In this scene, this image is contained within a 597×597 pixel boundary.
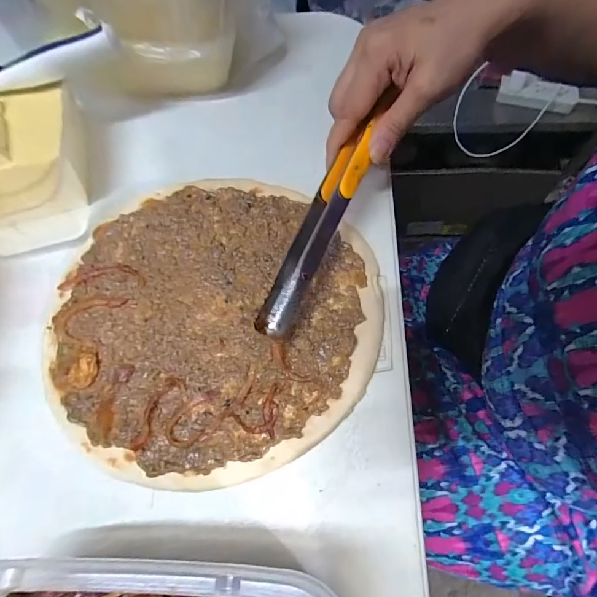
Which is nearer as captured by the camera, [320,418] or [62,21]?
[320,418]

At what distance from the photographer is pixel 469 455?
1.152 ft

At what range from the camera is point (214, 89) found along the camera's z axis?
0.39 m

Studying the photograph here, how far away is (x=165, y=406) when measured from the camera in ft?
0.81

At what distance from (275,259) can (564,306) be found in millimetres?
208

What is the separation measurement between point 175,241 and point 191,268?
2.9 centimetres

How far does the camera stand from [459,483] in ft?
1.13

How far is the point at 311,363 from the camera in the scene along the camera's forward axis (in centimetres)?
25.1

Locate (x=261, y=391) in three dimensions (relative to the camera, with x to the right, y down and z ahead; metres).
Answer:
(-0.022, 0.062, 0.247)

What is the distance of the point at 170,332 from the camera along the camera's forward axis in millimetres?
273

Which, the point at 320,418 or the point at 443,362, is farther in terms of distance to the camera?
the point at 443,362

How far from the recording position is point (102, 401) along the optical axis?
0.26 m

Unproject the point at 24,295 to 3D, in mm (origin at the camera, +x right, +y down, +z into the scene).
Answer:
(-208, -2, 315)

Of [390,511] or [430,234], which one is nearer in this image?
[390,511]

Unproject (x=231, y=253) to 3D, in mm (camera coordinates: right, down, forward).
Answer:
(-50, -35, 299)

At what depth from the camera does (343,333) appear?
255 mm

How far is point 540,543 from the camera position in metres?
0.32

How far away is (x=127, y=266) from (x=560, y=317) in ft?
1.04

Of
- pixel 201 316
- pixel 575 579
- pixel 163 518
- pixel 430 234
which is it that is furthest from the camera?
pixel 430 234

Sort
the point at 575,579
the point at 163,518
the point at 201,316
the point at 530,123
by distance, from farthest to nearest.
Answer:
1. the point at 530,123
2. the point at 575,579
3. the point at 201,316
4. the point at 163,518

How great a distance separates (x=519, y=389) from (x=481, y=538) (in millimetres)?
160

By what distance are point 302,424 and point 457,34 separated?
267 millimetres
